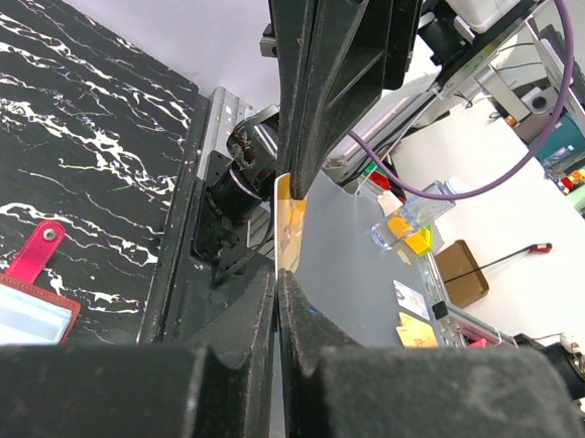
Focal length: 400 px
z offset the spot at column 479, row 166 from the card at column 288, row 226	99.9 inches.
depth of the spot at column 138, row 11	23.5 inches.
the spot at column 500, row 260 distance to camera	95.4 inches.
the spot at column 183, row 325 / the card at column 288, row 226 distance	10.5 inches.
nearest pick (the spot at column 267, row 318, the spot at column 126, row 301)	The spot at column 267, row 318.
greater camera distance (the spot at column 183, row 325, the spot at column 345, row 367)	The spot at column 183, row 325.
